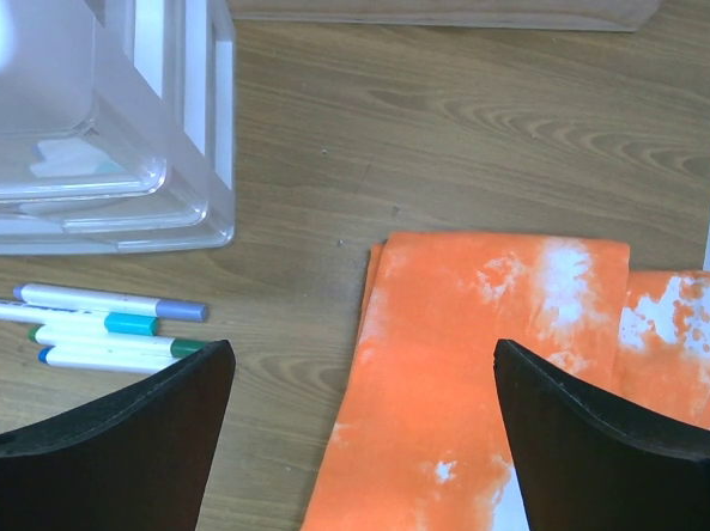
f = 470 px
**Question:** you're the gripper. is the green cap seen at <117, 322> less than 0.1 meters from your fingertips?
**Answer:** no

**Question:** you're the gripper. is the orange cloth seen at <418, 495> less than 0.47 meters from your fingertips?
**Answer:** yes

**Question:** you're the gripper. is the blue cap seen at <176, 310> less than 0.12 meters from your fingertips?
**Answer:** no

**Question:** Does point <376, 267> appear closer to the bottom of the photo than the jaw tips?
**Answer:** no

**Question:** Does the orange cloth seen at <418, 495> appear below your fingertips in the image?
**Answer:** yes

